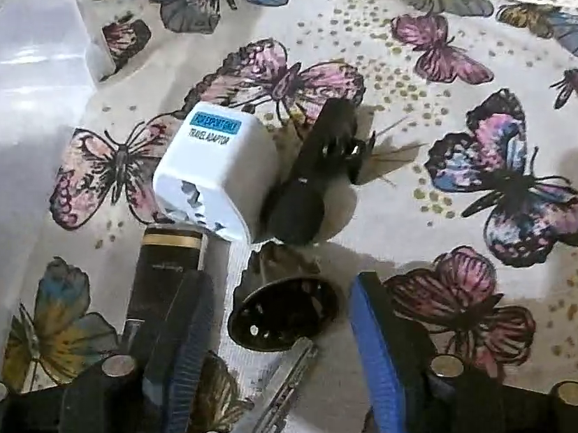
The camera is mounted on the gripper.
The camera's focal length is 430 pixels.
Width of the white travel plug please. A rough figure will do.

approximately 4 centimeters

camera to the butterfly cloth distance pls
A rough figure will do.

approximately 15 centimeters

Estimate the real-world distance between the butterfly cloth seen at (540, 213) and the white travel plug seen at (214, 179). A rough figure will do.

approximately 12 centimeters

